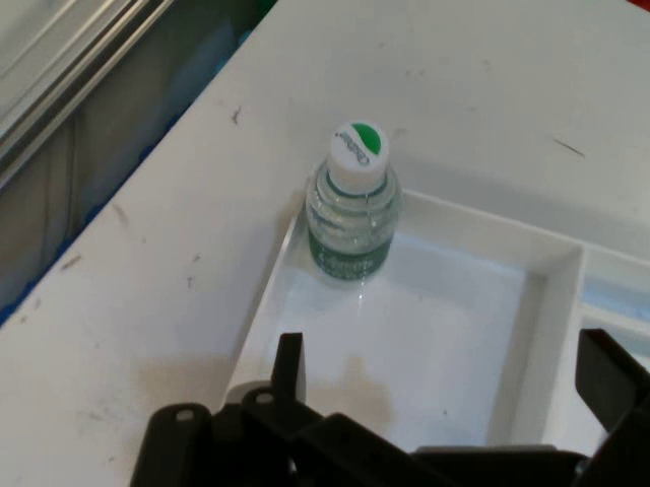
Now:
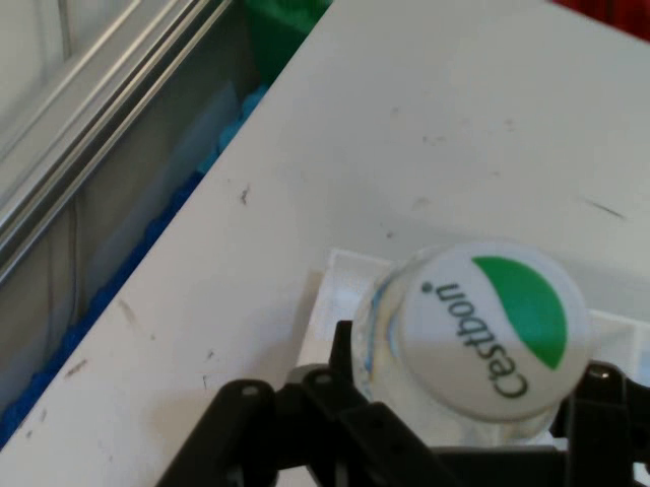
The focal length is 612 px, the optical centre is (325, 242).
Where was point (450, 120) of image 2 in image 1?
[434, 57]
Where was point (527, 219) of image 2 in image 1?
[497, 154]
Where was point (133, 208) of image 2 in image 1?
[129, 136]
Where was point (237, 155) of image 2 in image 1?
[230, 78]
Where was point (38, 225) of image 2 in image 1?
[38, 136]
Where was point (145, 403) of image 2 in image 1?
[134, 298]
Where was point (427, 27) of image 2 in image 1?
out of view
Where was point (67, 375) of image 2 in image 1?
[62, 269]
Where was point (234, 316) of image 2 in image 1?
[219, 225]
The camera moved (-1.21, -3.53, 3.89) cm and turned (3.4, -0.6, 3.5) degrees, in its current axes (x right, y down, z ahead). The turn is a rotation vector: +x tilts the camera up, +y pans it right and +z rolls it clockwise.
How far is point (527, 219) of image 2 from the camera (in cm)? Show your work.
Same point in image 1: (497, 154)
Lens distortion: small
Without the rotation = (497, 154) rotated by (-3.4, 0.6, -3.5) degrees = (498, 180)
Disparity in y = 180 − 219 = -39 px
Pixels from centre = 180 − 242 = -62 px
Depth = (focal length × move down − pixels from centre × move ahead) ÷ disparity = (612 × (-3.53) − (-62) × 3.89) ÷ (-39) = (-2160.36 − (-241.18)) ÷ (-39) = -1919.18 ÷ (-39) = 49.2 cm
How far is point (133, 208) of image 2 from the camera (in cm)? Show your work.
Same point in image 1: (129, 136)
Lens distortion: small
Without the rotation = (129, 136) rotated by (-3.4, 0.6, -3.5) degrees = (133, 185)
Disparity in y = 185 − 208 = -23 px
Pixels from centre = 185 − 242 = -57 px
Depth = (focal length × move down − pixels from centre × move ahead) ÷ disparity = (612 × (-3.53) − (-57) × 3.89) ÷ (-23) = (-2160.36 − (-221.73)) ÷ (-23) = -1938.63 ÷ (-23) = 84.3 cm
